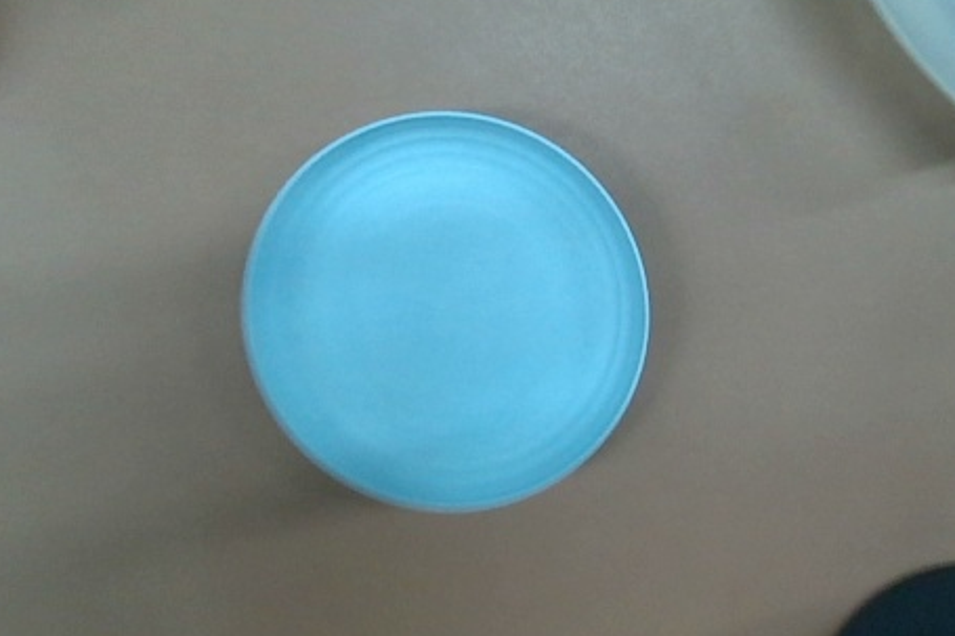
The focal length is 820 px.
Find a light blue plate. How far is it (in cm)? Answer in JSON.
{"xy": [443, 301], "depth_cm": 41.2}
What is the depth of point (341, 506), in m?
0.456
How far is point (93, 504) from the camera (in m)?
0.452
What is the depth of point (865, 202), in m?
0.399
